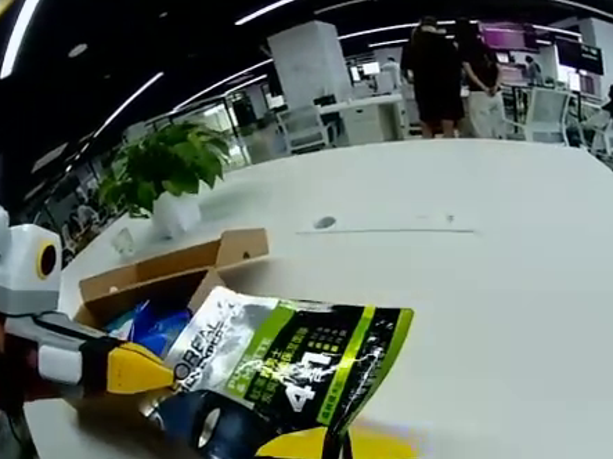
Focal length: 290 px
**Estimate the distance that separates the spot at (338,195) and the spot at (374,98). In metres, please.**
About 2.98 meters.

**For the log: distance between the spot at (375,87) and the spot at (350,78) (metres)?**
I'd say 0.79 meters.

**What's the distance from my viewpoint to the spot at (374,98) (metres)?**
3.11 meters, roughly.

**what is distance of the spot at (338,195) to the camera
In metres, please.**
Depth: 0.62 meters.

